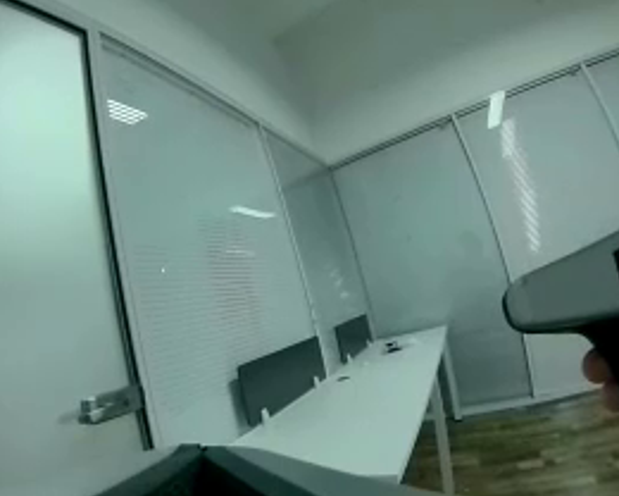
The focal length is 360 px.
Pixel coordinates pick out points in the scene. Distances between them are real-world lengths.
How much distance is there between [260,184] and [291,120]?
45.49 inches

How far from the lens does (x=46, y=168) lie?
788 millimetres

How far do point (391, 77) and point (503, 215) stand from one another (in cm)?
146.4

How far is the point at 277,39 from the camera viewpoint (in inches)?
137.49

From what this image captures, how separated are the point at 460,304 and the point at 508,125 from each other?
56.39 inches

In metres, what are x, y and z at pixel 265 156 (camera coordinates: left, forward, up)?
(0.248, 2.144, 0.552)

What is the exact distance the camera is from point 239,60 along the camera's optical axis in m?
2.323

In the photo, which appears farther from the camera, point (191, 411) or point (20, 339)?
point (191, 411)

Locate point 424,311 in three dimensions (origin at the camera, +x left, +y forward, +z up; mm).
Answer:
(-947, 2995, -497)

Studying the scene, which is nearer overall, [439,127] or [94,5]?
[94,5]

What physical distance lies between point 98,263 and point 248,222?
2.958 feet

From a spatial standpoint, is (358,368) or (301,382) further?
(358,368)

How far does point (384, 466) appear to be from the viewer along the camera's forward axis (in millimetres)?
755

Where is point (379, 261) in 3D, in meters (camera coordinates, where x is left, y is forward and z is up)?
(-0.596, 3.159, -0.108)

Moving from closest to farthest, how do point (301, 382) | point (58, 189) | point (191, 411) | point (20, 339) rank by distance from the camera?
point (20, 339) < point (58, 189) < point (191, 411) < point (301, 382)

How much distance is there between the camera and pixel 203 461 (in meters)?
0.088

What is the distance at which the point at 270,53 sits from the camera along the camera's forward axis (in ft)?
10.016

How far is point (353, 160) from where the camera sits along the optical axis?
10.804 ft

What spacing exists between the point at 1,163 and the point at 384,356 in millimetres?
2139

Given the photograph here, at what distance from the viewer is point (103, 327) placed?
2.693 ft

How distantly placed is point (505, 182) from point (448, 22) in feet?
4.705

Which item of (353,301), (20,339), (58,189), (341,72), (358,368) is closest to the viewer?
(20,339)

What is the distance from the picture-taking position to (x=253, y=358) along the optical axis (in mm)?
1409
